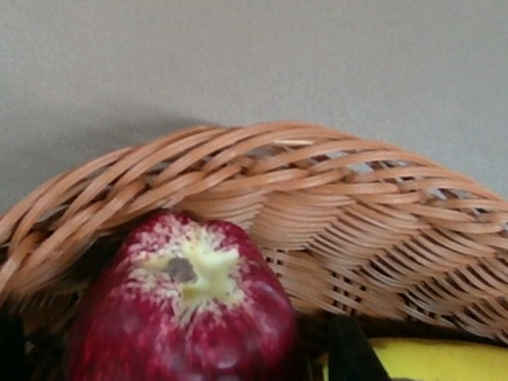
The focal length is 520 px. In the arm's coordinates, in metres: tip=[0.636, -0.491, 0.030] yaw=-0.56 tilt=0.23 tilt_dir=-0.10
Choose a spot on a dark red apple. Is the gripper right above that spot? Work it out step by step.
Dark red apple: pixel (178, 341)
Going straight down, the gripper lands at: (176, 347)
Gap right in the image ~ -0.006 m
Gap up in the image ~ 0.021 m
Image right, in the arm's axes = (cos(yaw), sin(yaw)) = (cos(-0.56), sin(-0.56)) = (0.847, -0.531)
Image up, in the arm's axes = (-sin(yaw), cos(yaw)) = (0.531, 0.847)
Move = gap right * image right + gap up * image up = -0.006 * (0.847, -0.531) + 0.021 * (0.531, 0.847) = (0.006, 0.021) m
Target = tip + move = (0.636, -0.491) + (0.006, 0.021) = (0.642, -0.470) m
Distance to move = sqrt(0.006**2 + 0.021**2) = 0.022 m
Lined up (within 0.02 m)? 0.022 >= 0.02, so no
